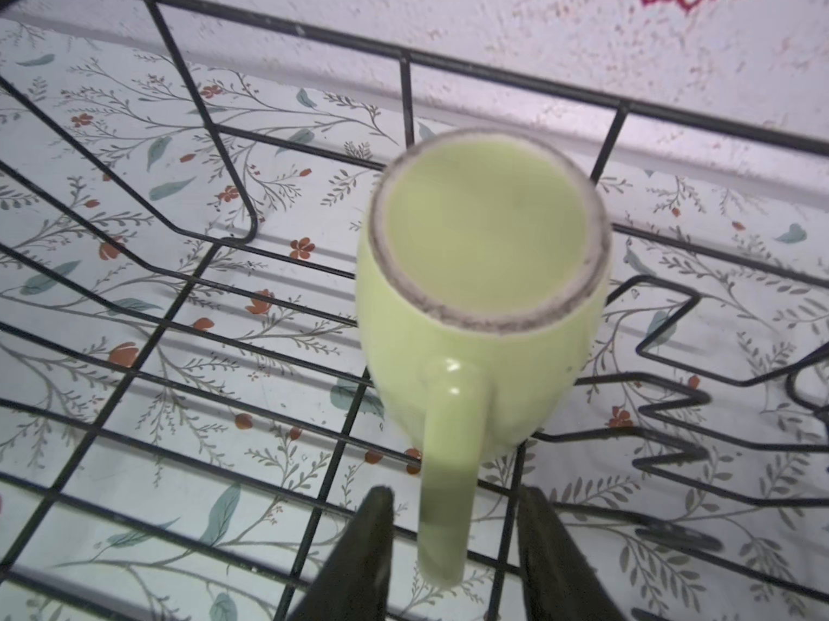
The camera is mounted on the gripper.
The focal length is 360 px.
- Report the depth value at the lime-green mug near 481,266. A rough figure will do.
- About 8 cm.
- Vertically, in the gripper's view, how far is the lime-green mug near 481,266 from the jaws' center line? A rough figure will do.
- 6 cm up.
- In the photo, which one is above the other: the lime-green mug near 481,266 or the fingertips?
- The lime-green mug near 481,266.
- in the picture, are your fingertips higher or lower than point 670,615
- Higher.
